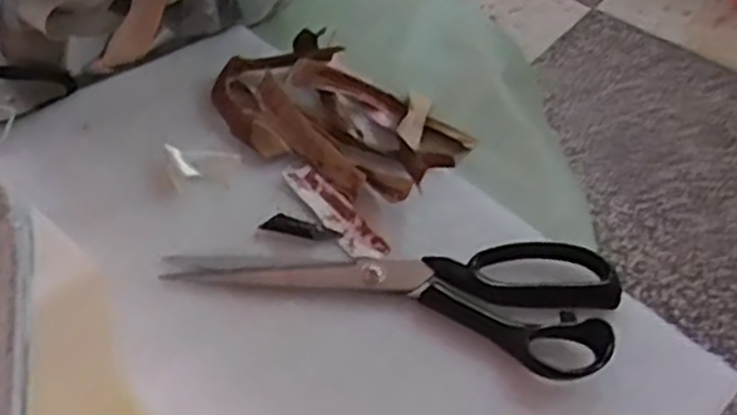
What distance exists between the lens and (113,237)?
0.399 metres

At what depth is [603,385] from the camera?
0.364 meters

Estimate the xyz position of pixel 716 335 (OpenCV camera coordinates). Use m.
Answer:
(0.580, 0.213, 1.345)

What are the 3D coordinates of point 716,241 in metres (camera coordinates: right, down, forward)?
(0.640, 0.062, 1.485)

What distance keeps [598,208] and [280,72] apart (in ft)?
3.747

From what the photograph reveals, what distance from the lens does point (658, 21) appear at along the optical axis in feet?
6.749

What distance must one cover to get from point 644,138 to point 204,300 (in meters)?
1.475

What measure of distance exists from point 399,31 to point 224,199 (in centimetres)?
23.2

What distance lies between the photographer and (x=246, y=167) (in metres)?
0.441

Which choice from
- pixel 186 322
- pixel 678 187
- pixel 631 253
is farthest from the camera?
pixel 678 187

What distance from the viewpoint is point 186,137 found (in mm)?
450

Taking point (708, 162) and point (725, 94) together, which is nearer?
point (708, 162)

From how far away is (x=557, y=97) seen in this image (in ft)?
5.755

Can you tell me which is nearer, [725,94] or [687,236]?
[687,236]

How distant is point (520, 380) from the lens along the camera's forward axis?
36.9 cm

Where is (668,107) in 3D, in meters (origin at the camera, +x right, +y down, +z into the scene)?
(0.671, -0.224, 1.801)

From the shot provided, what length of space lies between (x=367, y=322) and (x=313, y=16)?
282mm

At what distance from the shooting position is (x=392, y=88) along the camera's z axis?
508mm

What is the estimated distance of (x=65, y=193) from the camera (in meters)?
0.417

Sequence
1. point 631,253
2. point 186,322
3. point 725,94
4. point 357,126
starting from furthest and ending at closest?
1. point 725,94
2. point 631,253
3. point 357,126
4. point 186,322

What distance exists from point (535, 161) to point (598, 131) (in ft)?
4.008

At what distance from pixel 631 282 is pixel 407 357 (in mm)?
1104

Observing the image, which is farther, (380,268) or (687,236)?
(687,236)
